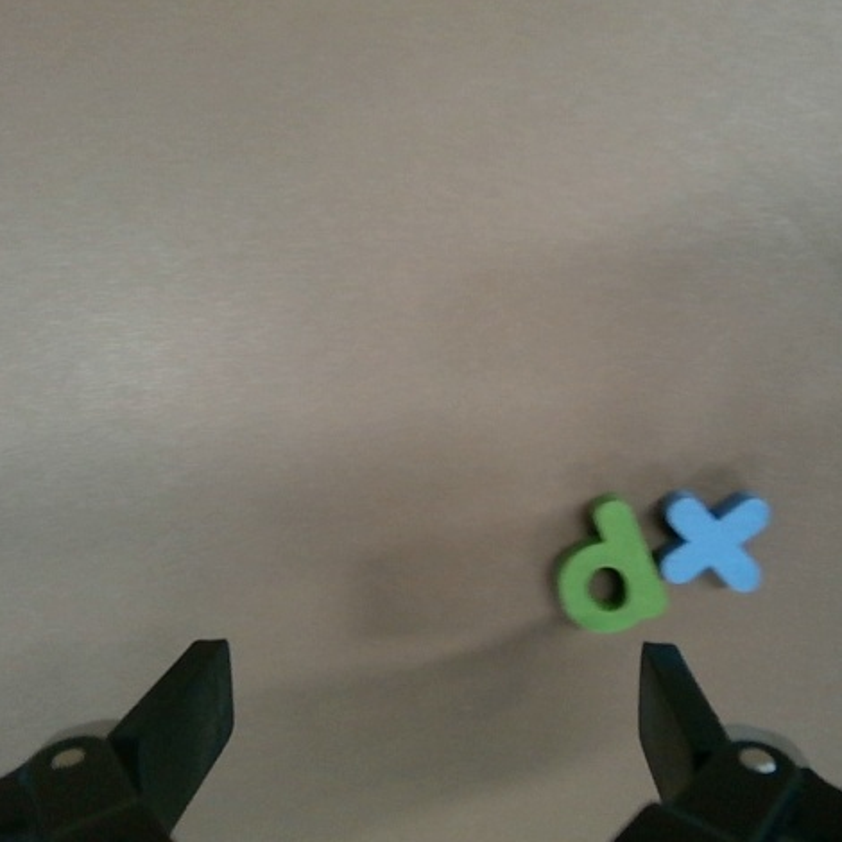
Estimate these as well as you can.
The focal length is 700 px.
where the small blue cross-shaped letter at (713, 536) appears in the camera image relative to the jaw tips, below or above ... above
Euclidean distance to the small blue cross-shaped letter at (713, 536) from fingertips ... 7.6 centimeters
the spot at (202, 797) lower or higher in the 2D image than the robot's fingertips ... lower
